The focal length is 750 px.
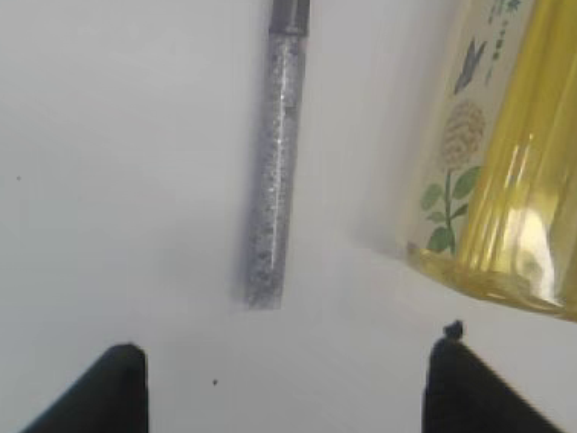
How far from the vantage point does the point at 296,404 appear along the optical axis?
282 mm

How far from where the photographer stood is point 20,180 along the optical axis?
250 mm

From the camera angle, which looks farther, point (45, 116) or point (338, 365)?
point (338, 365)

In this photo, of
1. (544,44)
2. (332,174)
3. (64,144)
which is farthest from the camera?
(332,174)

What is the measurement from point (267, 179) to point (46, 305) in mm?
87

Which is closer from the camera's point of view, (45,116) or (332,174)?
(45,116)

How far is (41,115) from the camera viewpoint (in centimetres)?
24.9

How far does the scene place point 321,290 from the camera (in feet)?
0.91

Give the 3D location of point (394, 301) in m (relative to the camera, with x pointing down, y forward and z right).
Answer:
(0.032, 0.285, 0.040)

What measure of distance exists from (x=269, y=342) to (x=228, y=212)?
0.05 m

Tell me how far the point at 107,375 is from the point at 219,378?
0.17m

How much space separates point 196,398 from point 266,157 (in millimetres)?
91

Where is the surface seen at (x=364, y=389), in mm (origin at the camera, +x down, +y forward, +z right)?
(66, 287, 29)

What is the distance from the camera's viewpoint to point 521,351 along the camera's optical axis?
300 mm

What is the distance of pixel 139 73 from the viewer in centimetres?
25.4

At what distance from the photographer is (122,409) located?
0.10m

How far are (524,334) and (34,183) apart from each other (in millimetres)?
193

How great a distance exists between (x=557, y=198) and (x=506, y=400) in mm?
147

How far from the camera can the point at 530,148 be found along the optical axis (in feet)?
0.76

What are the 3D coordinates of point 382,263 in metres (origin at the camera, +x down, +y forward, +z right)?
(0.017, 0.282, 0.035)

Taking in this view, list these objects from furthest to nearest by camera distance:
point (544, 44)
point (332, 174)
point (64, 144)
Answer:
point (332, 174) > point (64, 144) > point (544, 44)

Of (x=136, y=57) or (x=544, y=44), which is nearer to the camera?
(x=544, y=44)

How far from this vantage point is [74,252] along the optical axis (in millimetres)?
257
